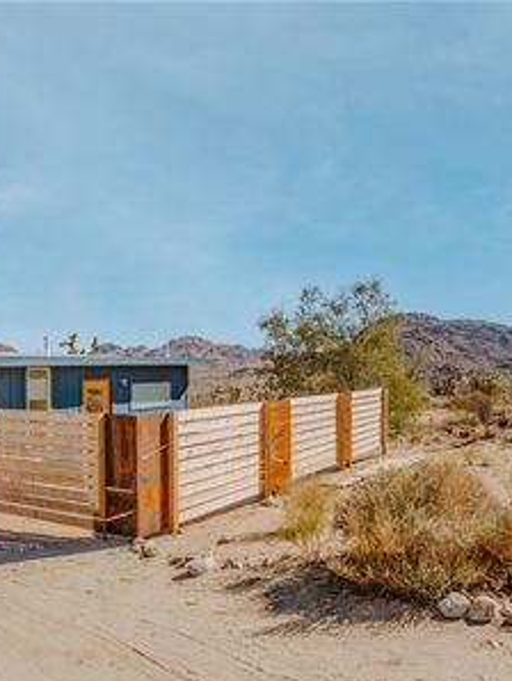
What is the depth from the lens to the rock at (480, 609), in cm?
515.6
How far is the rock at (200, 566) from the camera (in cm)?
661.3
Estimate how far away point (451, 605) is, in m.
5.20
